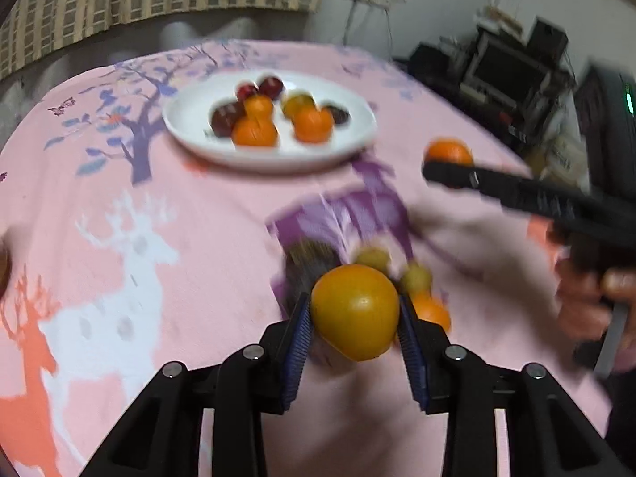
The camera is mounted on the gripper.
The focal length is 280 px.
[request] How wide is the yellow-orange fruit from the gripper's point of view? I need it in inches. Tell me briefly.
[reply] Somewhere near 1.6 in.
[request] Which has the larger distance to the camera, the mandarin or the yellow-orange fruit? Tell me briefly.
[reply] The mandarin is further.
